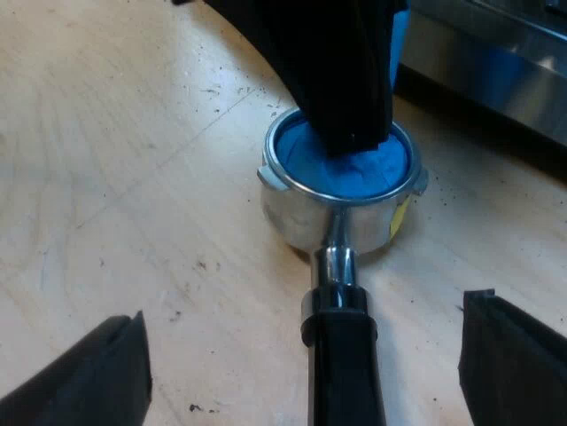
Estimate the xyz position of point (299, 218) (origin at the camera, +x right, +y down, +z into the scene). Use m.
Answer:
(0.003, -0.001, 0.198)

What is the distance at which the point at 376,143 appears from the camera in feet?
0.58

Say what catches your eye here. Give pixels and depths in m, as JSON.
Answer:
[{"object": "espresso machine", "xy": [496, 62], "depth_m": 0.225}]

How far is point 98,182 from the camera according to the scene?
9.93 inches

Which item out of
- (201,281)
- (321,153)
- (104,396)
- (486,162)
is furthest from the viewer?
(486,162)

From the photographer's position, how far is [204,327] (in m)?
0.21

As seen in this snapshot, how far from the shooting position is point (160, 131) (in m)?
0.27

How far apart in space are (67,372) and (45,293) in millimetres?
155

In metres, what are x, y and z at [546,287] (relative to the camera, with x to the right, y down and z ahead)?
(0.100, 0.026, 0.214)

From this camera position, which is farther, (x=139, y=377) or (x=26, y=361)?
(x=26, y=361)

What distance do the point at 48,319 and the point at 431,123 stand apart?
19.3 cm

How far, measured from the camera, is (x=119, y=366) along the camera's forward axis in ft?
0.31

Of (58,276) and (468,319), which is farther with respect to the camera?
(58,276)

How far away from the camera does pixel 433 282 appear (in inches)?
8.55

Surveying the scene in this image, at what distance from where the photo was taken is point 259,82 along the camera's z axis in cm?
28.9

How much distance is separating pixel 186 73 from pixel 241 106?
0.135 ft

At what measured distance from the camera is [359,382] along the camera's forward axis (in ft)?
0.56

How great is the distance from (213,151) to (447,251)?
0.387ft
